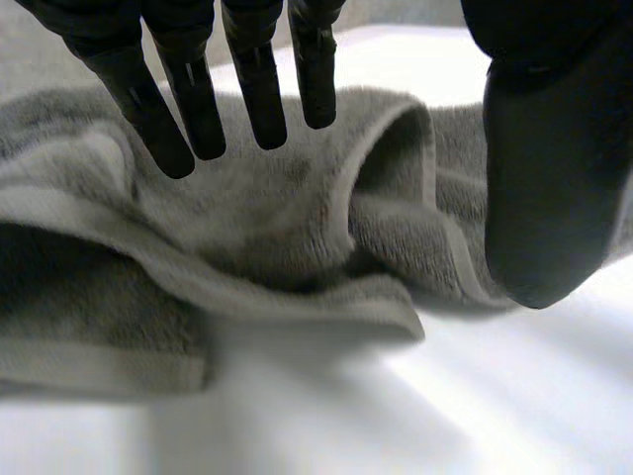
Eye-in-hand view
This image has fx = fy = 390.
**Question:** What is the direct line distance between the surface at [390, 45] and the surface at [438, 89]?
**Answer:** Measured point to point, the surface at [390, 45] and the surface at [438, 89] are 314mm apart.

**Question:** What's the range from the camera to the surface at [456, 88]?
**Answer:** The camera is separated from the surface at [456, 88] by 477mm.

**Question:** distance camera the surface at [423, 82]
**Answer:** The camera sees the surface at [423, 82] at a depth of 513mm.

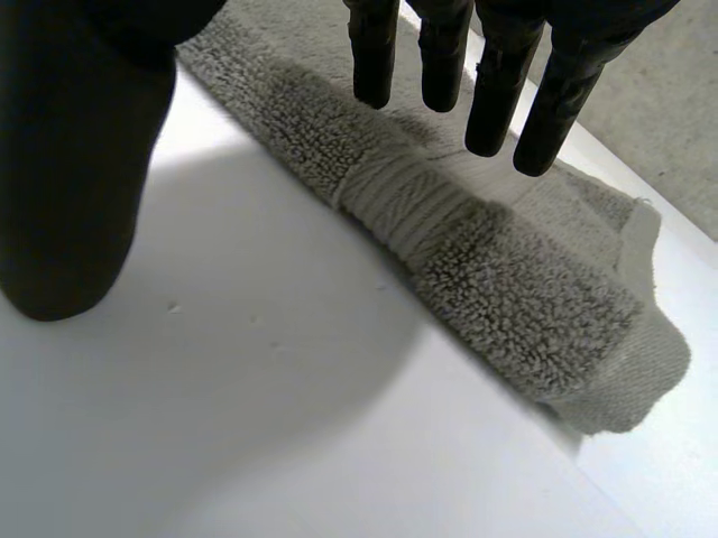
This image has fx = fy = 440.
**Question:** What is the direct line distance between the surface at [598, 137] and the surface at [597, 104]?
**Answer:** Measured point to point, the surface at [598, 137] and the surface at [597, 104] are 39mm apart.

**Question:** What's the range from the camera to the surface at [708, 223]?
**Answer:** The camera is separated from the surface at [708, 223] by 519mm.

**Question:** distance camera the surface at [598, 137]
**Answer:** The camera sees the surface at [598, 137] at a depth of 547mm.

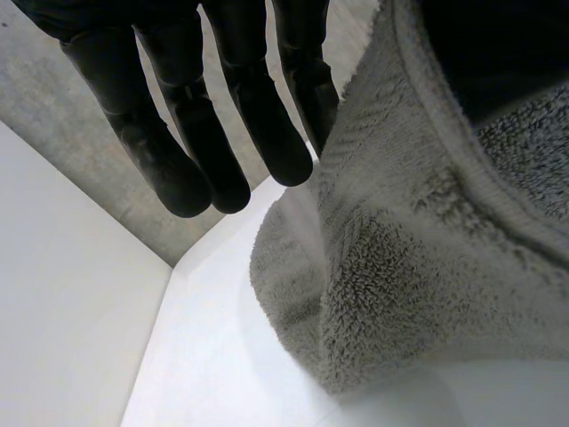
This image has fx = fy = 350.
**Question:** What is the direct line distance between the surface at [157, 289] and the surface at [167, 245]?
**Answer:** Measured point to point, the surface at [157, 289] and the surface at [167, 245] are 113mm apart.

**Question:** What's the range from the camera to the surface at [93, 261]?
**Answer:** The camera is separated from the surface at [93, 261] by 528mm.

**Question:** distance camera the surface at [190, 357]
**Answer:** The camera sees the surface at [190, 357] at a depth of 370mm.

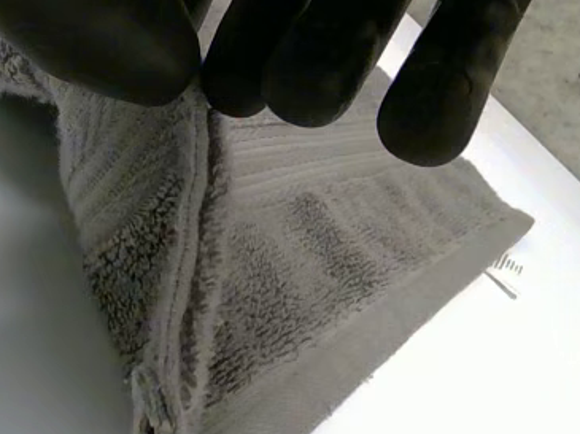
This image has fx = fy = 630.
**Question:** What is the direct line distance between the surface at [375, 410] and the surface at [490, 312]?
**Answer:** Measured point to point, the surface at [375, 410] and the surface at [490, 312] are 121mm apart.

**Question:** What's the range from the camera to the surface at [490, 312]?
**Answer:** The camera is separated from the surface at [490, 312] by 314mm.

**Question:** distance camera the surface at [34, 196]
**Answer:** The camera sees the surface at [34, 196] at a depth of 176mm.

